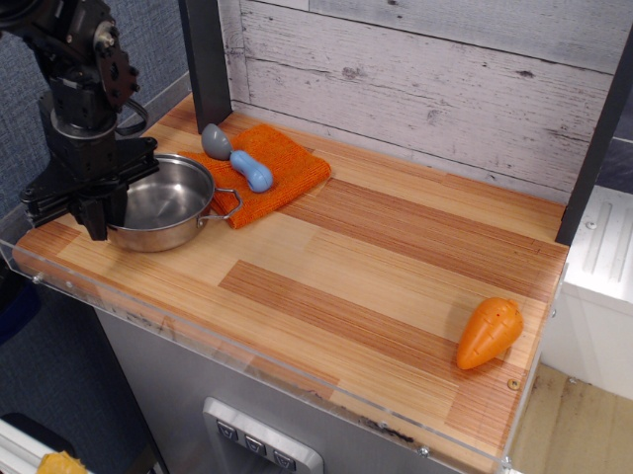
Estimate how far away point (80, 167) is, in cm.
40.1
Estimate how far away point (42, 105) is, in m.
0.394
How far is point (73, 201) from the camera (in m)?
0.424
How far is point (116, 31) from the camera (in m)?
0.348
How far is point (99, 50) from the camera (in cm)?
33.6
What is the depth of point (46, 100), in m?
0.395
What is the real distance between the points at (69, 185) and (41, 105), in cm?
5.5
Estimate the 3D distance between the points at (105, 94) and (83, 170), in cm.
6.3
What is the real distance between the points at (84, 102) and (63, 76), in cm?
1.8
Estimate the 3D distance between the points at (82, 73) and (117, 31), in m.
0.036
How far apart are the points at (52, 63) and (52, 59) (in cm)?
0.3
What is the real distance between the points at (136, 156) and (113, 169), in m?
0.022
